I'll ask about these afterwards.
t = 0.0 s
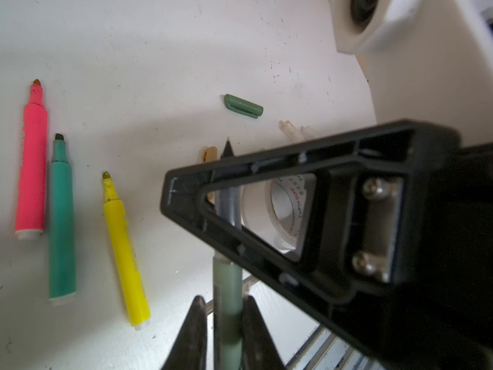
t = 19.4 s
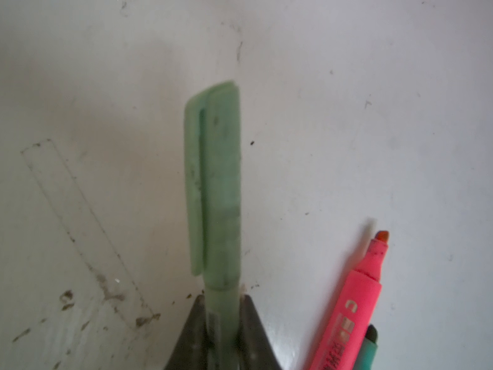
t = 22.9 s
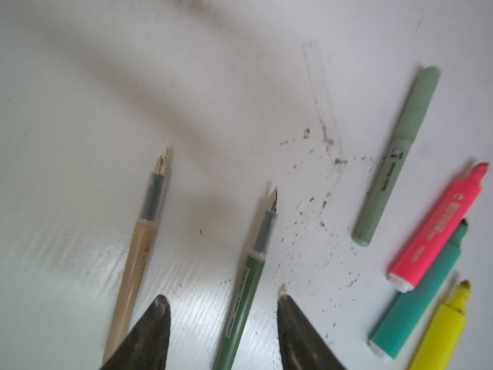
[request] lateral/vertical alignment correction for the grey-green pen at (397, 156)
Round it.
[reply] 13 cm to the right and 4 cm up.
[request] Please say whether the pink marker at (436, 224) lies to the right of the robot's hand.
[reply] Yes.
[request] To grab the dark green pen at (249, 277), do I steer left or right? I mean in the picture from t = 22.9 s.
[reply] Right.
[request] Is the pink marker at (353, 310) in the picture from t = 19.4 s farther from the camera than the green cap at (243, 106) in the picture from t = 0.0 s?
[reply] No.
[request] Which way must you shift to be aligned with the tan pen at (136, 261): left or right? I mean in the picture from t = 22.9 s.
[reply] Left.
